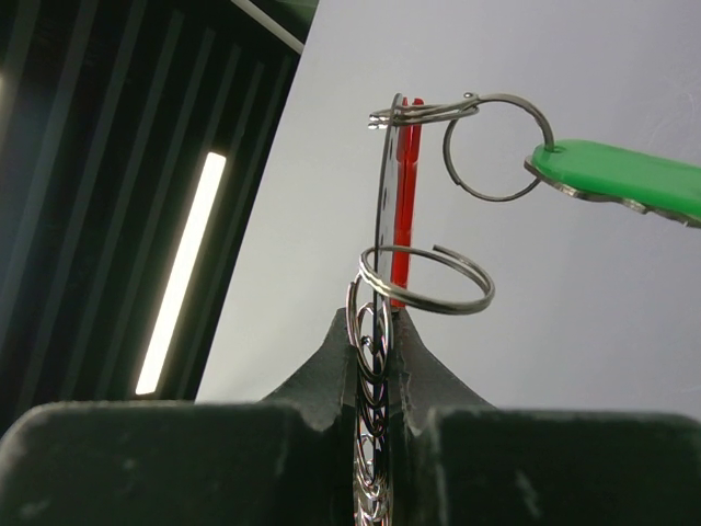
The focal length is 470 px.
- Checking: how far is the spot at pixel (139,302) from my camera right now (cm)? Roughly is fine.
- 216 cm
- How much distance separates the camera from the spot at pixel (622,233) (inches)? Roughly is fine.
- 22 in
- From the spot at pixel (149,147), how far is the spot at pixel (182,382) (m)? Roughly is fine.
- 1.22 m
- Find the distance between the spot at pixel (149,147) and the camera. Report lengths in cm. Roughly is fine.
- 200 cm
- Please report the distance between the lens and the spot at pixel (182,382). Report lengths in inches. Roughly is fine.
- 99 in
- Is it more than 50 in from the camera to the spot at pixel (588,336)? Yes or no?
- No
